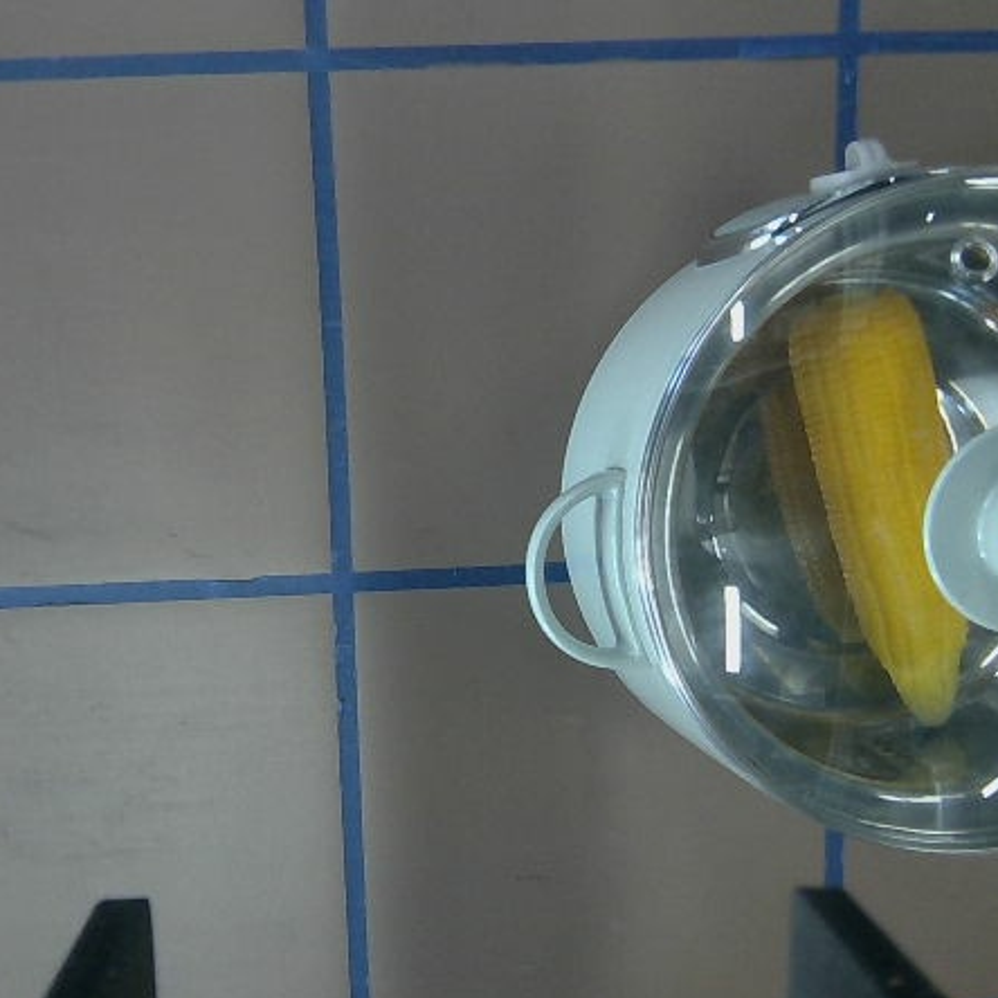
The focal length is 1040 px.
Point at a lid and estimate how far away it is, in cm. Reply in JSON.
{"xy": [866, 551], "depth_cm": 41.7}
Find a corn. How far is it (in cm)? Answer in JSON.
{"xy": [862, 365], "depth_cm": 39.7}
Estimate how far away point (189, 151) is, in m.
0.47
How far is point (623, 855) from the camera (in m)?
0.51
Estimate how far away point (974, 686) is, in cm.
42.9
